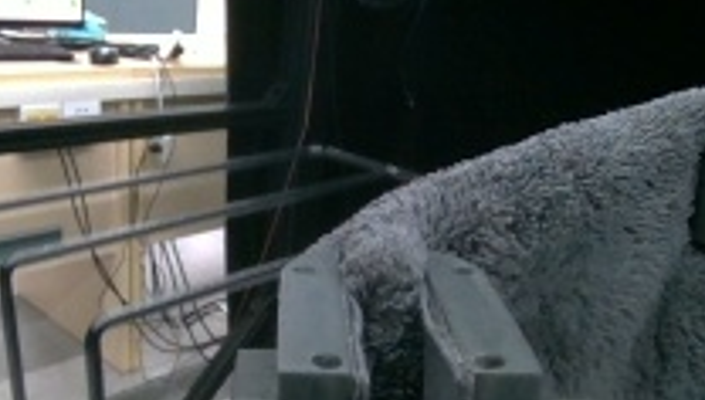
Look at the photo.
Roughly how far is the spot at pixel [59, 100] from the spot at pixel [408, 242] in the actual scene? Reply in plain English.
My estimate is 1.45 meters.
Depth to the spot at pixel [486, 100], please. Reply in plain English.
Depth: 1.37 meters.
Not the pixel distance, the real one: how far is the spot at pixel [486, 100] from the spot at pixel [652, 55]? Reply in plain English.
Roughly 0.30 meters in a straight line.
